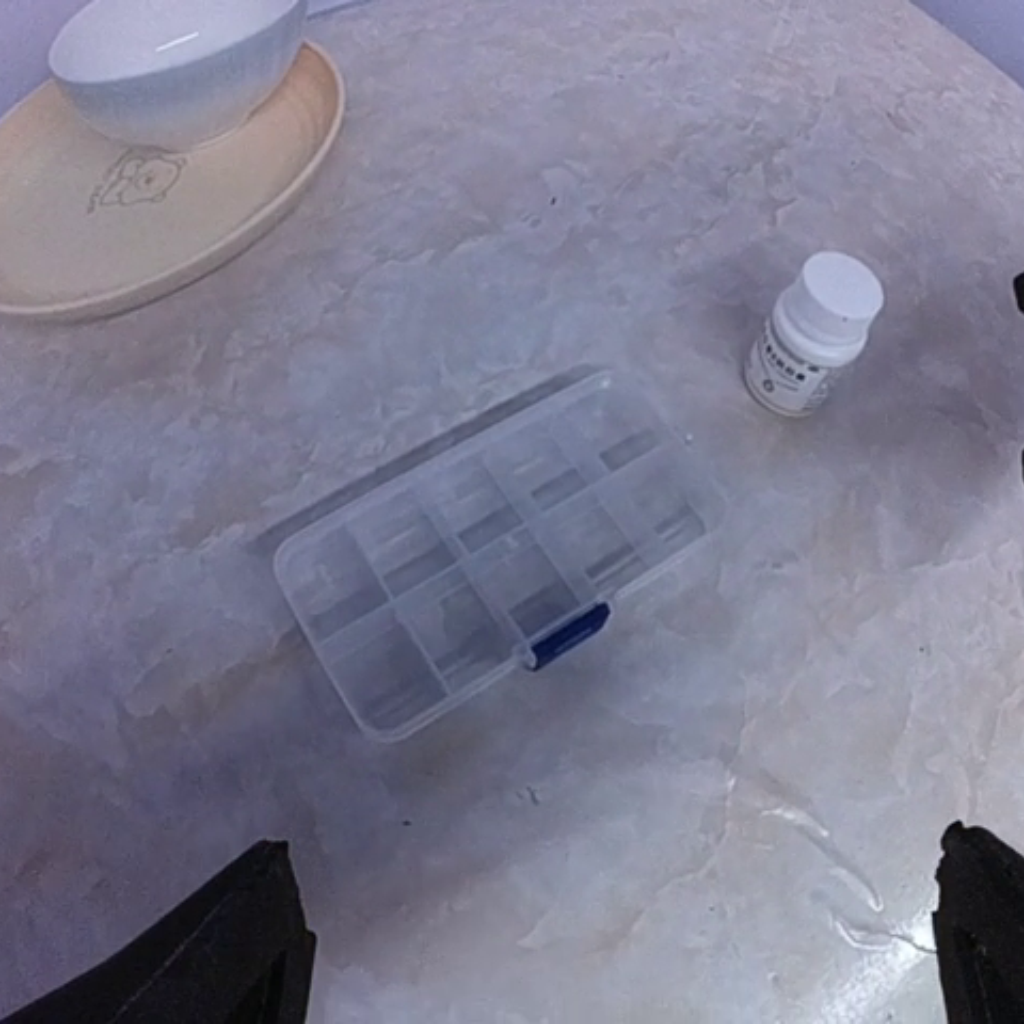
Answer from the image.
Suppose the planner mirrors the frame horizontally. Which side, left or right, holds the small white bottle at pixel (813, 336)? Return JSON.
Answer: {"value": "left"}
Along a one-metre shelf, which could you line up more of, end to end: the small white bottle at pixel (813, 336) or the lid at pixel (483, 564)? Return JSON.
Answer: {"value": "the small white bottle"}
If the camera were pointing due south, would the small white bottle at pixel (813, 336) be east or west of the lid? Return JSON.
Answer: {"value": "west"}
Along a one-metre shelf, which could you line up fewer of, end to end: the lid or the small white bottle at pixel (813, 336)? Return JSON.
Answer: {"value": "the lid"}
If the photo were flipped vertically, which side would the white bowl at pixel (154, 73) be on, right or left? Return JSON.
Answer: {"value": "left"}
